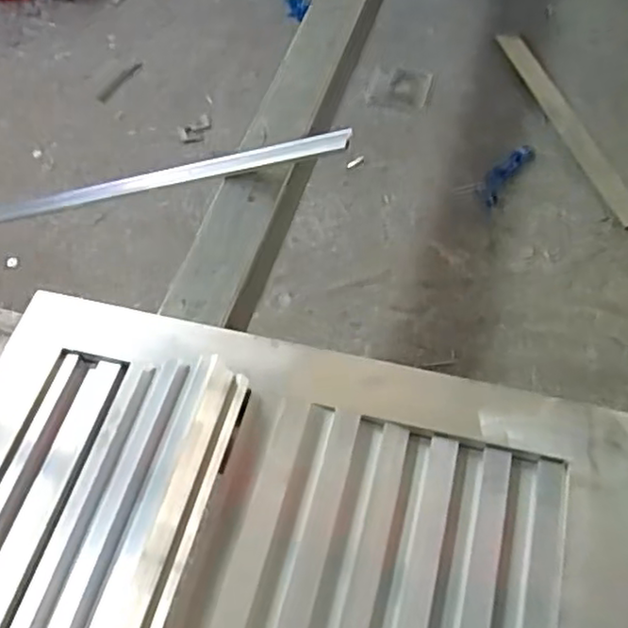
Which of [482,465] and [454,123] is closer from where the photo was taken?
[482,465]

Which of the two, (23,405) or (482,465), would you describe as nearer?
(482,465)

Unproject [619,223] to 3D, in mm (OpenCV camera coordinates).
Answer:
(573, -170, 1285)

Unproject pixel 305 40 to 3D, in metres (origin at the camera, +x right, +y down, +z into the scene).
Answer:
(-0.014, -0.420, 1.058)

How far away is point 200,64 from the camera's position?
5.185 feet

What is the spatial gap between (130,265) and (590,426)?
0.927m

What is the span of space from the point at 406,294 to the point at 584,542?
788 millimetres

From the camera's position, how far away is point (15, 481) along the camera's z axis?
0.542 m

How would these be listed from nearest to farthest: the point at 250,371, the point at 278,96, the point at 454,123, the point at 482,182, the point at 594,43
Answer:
the point at 250,371
the point at 278,96
the point at 482,182
the point at 454,123
the point at 594,43

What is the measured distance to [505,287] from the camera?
116.6cm

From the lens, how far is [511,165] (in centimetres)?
133.7

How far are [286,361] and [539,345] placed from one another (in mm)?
670

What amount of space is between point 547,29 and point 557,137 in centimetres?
50.4

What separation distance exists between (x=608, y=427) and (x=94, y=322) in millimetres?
429

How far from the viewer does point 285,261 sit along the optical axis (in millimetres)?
1240

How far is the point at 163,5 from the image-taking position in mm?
1730

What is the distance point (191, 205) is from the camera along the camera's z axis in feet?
4.347

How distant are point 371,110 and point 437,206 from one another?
280 millimetres

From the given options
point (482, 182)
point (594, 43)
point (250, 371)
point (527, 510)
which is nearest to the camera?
point (527, 510)

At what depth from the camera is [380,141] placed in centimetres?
143.6

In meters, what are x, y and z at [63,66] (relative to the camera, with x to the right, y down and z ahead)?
(-0.581, -0.574, 1.595)

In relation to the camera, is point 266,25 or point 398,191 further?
point 266,25

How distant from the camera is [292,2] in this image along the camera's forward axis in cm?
168.3
